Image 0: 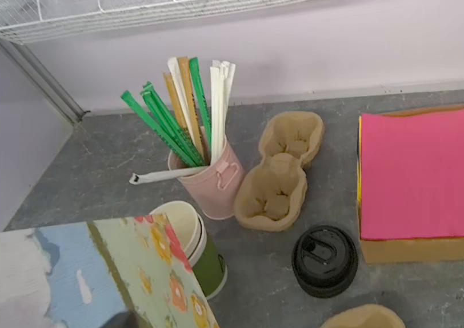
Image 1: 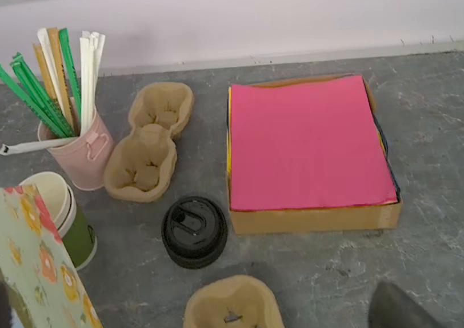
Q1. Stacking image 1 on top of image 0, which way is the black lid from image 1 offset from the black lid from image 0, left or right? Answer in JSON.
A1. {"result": "left"}

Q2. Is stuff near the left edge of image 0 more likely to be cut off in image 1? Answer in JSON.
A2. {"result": "yes"}

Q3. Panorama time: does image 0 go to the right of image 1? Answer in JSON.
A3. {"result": "no"}

